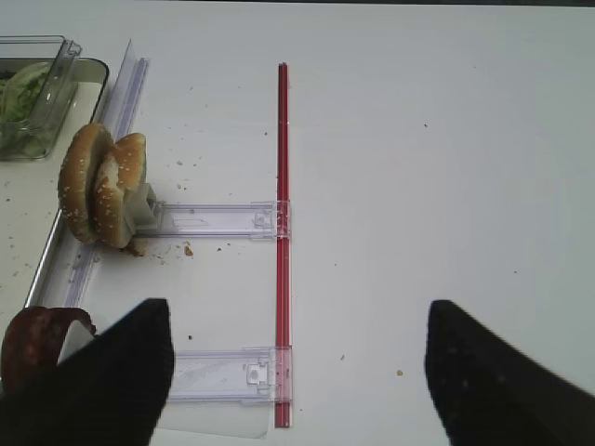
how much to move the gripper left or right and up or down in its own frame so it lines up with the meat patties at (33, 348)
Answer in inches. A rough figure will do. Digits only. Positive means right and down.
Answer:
-6, 4
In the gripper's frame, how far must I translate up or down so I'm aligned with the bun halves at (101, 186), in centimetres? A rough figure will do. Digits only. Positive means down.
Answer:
3
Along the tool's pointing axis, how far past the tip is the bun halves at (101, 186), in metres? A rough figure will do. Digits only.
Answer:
0.21
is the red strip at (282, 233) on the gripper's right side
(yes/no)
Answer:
No.
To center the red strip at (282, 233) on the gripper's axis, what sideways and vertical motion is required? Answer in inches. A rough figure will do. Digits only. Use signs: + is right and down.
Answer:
-1, 4
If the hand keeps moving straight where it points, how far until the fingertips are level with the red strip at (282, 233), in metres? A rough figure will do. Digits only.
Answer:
0.27
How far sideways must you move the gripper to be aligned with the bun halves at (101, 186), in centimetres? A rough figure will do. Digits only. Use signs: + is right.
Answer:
-14
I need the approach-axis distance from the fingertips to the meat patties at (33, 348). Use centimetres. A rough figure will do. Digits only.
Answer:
12
